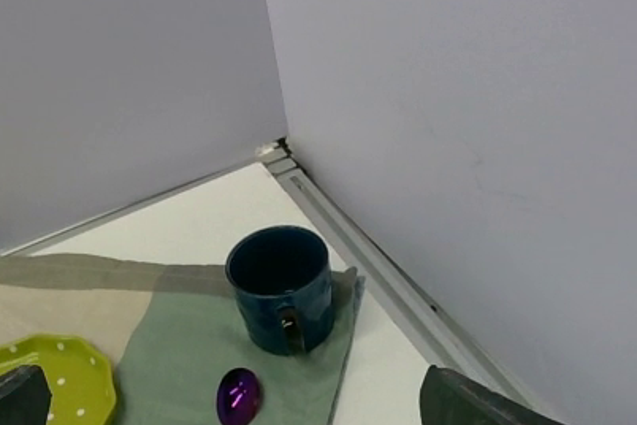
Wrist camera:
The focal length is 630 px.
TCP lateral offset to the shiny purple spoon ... 8mm right.
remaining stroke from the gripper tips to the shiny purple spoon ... 204mm.
